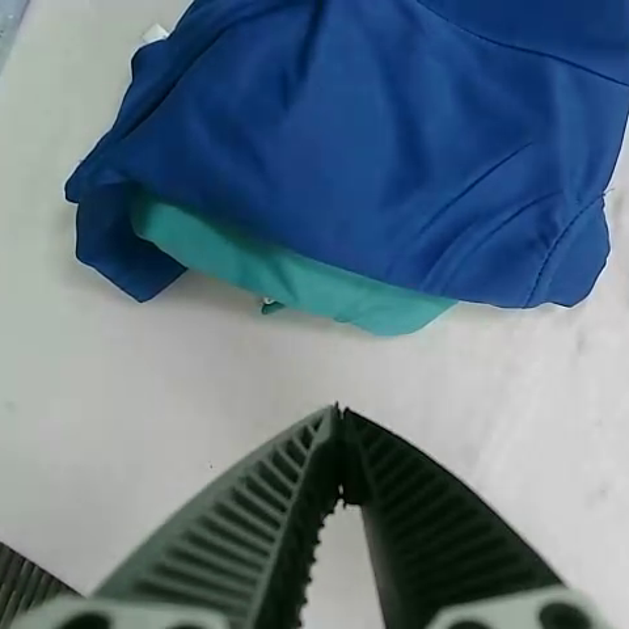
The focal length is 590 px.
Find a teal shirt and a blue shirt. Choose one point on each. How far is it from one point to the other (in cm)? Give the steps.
Teal shirt: pixel (311, 281), depth ~ 26.7 cm
Blue shirt: pixel (375, 146), depth ~ 25.1 cm
Difference across the image ~ 6.3 cm
Depth difference = 26.7 - 25.1 = 1.6 cm
Straight-line distance = sqrt(difference across the image**2 + depth difference**2) = sqrt(6.3**2 + 1.6**2) = 6.5 cm
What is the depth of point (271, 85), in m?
0.24
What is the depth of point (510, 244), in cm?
25.7
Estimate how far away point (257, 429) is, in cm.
30.5
